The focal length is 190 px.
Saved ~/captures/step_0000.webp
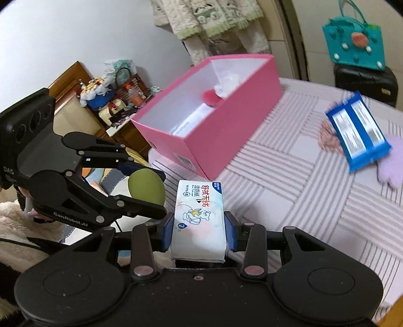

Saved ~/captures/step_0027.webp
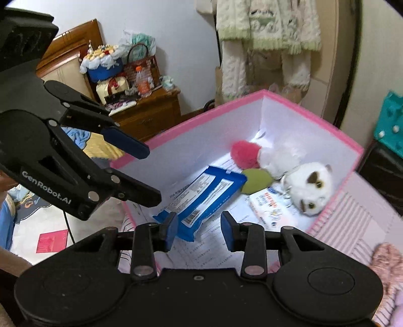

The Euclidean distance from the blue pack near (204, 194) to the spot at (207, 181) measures 1.1 in.
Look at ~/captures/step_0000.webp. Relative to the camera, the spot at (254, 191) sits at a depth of 11.1 in.
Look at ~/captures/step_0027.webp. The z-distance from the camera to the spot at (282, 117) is 11.6 in.
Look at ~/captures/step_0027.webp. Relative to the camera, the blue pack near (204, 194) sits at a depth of 10.8 in.
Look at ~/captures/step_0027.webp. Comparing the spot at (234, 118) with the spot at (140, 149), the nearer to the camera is the spot at (140, 149).
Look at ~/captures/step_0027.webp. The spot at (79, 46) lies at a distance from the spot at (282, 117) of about 45.8 in.
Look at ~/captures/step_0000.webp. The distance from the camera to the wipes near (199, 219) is 5.6 in.
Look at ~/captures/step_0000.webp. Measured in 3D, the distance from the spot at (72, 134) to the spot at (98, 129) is 44.7 in.
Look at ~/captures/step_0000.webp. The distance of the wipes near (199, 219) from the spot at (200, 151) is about 6.1 in.
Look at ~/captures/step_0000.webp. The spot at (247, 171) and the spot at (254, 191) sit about 1.8 in from each other.
